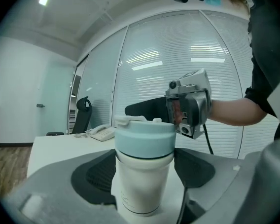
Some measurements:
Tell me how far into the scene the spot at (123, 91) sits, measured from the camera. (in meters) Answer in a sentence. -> The distance between the lens and the spot at (123, 91) is 0.686 meters.
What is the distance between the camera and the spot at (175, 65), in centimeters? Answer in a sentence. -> The distance from the camera to the spot at (175, 65) is 49.2 centimeters.
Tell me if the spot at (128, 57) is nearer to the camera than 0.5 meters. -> No.
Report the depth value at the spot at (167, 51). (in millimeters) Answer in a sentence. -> From the lens, the spot at (167, 51) is about 521 millimeters away.
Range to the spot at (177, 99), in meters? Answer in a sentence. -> From the lens, the spot at (177, 99) is about 0.153 meters away.
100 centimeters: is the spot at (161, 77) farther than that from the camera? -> No.
